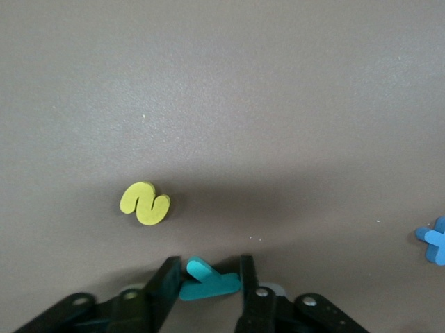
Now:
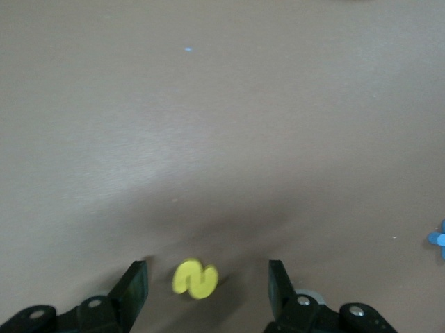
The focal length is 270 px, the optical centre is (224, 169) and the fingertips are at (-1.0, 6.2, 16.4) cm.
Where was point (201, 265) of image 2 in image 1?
[154, 190]
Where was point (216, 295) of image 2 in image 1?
[165, 228]
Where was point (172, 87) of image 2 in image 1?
out of view
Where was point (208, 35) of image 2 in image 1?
out of view
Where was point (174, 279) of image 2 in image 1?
[123, 197]
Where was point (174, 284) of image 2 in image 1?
[122, 202]
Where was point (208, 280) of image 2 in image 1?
[159, 208]
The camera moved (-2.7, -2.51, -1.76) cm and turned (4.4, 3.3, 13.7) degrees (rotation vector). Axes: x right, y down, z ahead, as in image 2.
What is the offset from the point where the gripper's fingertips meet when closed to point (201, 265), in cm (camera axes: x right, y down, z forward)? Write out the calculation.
Same point in image 1: (154, 190)
Lens distortion: small
Corrected for the turn = (154, 190) rotated by (-4.4, -3.3, -13.7) degrees = (146, 230)
Shift in x = 146 − 201 = -55 px
Pixels from centre = 146 − 224 = -78 px
Depth = (focal length × move right − pixels from centre × move ahead) ÷ shift = (270 × (-2.7) − (-78) × (-1.76)) ÷ (-55) = (-729 − 137.28) ÷ (-55) = -866.28 ÷ (-55) = 15.8 cm
Right of the camera = (x − centre x) × depth ÷ focal length = (201 − 224) × 15.8 ÷ 270 = -1.3 cm
Down from the camera = (y − centre y) × depth ÷ focal length = (265 − 169) × 15.8 ÷ 270 = 5.6 cm
Offset = (right, down, depth) − fingertips = (-1.3, 5.6, 15.8) − (-1.0, 6.2, 16.4) = (-0.3, -0.6, -0.6) cm
Is that point where the fingertips would close? yes
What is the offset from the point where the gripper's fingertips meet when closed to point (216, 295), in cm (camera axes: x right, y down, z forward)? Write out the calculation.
Same point in image 1: (165, 228)
Lens distortion: small
Corrected for the turn = (165, 228) rotated by (-4.4, -3.3, -13.7) degrees = (166, 266)
Shift in x = 166 − 216 = -50 px
Pixels from centre = 166 − 224 = -58 px
Depth = (focal length × move right − pixels from centre × move ahead) ÷ shift = (270 × (-2.7) − (-58) × (-1.76)) ÷ (-50) = (-729 − 102.08) ÷ (-50) = -831.08 ÷ (-50) = 16.6 cm
Right of the camera = (x − centre x) × depth ÷ focal length = (216 − 224) × 16.6 ÷ 270 = -0.5 cm
Down from the camera = (y − centre y) × depth ÷ focal length = (295 − 169) × 16.6 ÷ 270 = 7.7 cm
Offset = (right, down, depth) − fingertips = (-0.5, 7.7, 16.6) − (-1.0, 6.2, 16.4) = (0.5, 1.5, 0.2) cm
Is that point where the fingertips would close? maybe
